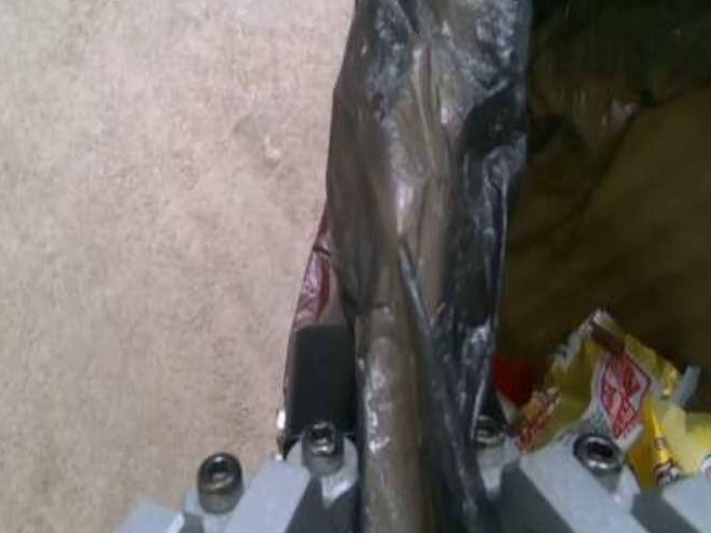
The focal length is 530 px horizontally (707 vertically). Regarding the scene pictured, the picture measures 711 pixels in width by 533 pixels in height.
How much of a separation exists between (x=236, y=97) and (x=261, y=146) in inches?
2.71

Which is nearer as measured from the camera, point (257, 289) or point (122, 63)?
point (257, 289)

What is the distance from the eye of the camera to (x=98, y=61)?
66.3cm

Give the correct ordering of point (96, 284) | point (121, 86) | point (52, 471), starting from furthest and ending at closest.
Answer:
1. point (121, 86)
2. point (96, 284)
3. point (52, 471)

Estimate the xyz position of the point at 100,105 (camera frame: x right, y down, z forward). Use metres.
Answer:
(-0.314, -0.148, 0.633)

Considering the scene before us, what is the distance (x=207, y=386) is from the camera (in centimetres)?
49.0

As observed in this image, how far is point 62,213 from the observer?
57.0cm

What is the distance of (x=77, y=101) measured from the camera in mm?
636

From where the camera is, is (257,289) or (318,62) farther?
(318,62)

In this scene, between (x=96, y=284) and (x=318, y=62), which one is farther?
(x=318, y=62)

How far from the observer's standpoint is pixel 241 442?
46.9 cm

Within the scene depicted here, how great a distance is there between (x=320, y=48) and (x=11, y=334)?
429mm

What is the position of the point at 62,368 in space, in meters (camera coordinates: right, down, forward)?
(-0.288, 0.075, 0.497)

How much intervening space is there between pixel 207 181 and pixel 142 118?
0.115 m

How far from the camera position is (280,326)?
51.5cm

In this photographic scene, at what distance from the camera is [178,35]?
680 millimetres

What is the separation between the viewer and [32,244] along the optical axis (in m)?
0.553

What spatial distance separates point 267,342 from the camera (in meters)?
0.509

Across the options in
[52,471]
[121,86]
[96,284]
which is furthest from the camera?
[121,86]

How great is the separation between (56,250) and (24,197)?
0.077 m

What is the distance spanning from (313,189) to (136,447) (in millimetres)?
269

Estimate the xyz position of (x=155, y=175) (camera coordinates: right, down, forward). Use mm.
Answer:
(-228, -78, 590)

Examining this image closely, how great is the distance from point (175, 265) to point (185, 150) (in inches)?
4.65
